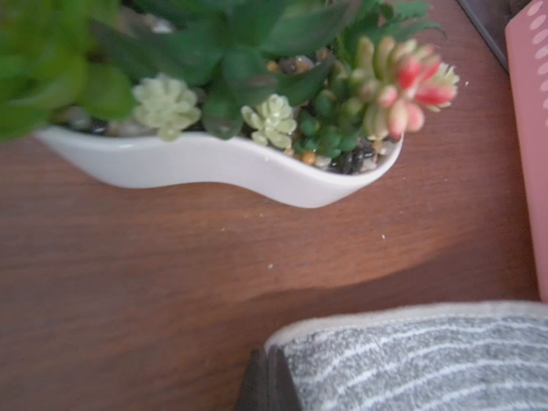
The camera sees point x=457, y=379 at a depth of 12cm.
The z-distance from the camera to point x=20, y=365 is 8cm.
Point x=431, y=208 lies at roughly 15cm from the camera.
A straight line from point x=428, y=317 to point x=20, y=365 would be 19cm long.
